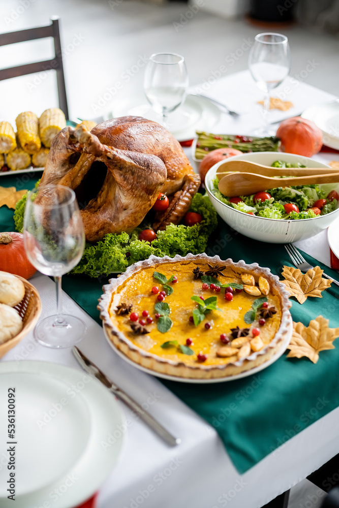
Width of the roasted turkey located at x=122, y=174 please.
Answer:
26.0 cm.
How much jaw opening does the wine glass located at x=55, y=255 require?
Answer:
7.3 cm.
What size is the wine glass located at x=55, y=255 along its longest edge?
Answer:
21.3 cm.
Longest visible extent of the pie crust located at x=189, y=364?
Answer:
26.0 cm.
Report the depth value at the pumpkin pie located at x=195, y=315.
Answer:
103.0 cm.
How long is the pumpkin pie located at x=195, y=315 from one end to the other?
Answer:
27.0 cm.
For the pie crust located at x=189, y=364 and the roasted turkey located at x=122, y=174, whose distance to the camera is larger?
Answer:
The roasted turkey.
